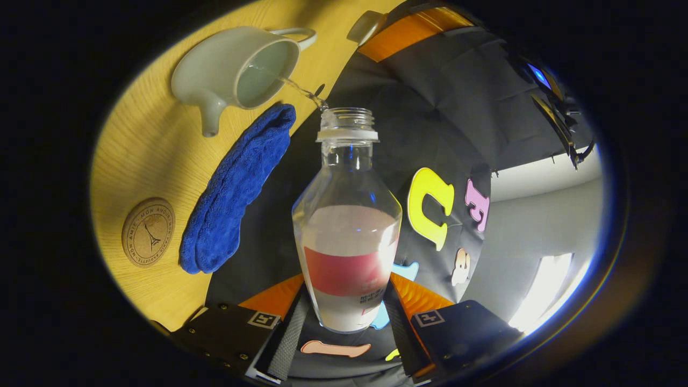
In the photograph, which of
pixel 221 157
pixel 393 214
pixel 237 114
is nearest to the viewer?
pixel 393 214

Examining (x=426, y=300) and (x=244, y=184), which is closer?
(x=426, y=300)

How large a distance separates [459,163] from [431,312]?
2.675 feet

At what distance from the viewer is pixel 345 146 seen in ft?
0.247

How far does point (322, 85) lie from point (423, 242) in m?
0.704

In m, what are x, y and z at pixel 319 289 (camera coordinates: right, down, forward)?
(-0.014, 0.058, 0.083)

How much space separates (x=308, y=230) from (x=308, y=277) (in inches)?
1.48

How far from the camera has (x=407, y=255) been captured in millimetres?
568

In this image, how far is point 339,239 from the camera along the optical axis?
6.8 cm

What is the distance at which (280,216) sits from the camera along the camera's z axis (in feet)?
1.407

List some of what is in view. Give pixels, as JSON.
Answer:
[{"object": "open teapot", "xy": [236, 66]}, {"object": "tilted water bottle", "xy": [347, 231]}]

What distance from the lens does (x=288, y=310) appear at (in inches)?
2.85

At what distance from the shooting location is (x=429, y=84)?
0.523 m

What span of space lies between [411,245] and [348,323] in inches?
21.73

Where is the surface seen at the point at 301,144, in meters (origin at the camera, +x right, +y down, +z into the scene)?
(-0.134, -0.186, 0.490)

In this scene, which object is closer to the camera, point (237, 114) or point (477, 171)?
point (237, 114)

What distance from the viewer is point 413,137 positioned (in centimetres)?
60.0

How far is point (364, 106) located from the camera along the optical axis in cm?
54.9
